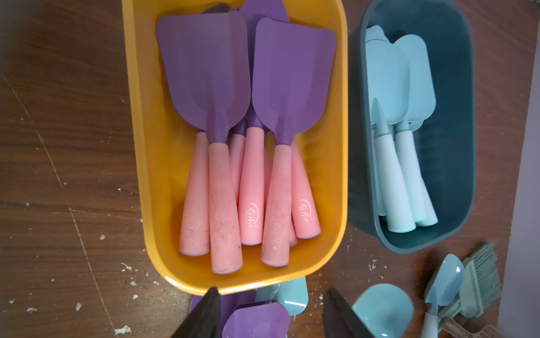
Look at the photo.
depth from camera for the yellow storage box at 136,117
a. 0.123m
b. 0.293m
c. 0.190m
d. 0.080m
a

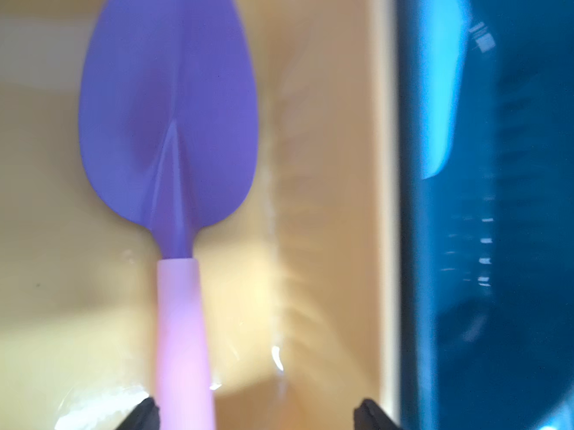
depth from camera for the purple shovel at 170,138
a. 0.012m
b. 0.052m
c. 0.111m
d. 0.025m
c

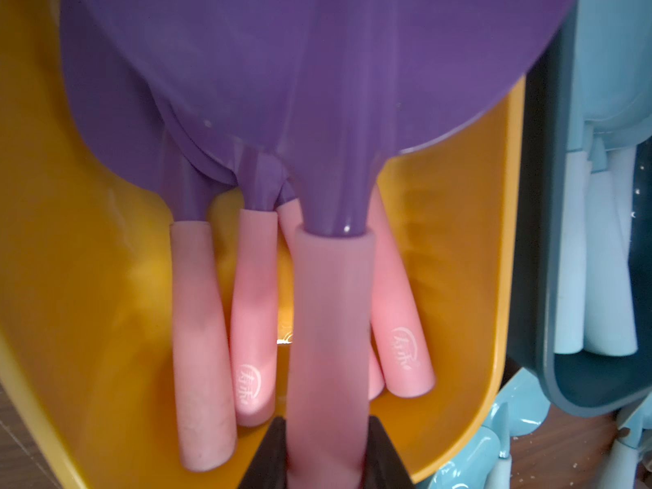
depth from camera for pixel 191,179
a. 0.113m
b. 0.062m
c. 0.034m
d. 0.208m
a

